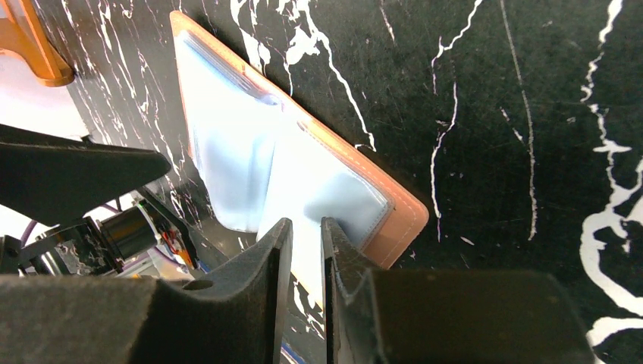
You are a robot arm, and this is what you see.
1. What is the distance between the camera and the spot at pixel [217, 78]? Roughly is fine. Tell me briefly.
Somewhere near 149 mm.
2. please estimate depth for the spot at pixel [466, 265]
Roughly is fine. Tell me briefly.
About 110 mm from the camera.
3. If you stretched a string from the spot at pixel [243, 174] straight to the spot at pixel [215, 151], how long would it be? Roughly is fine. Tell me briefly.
About 23 mm apart.
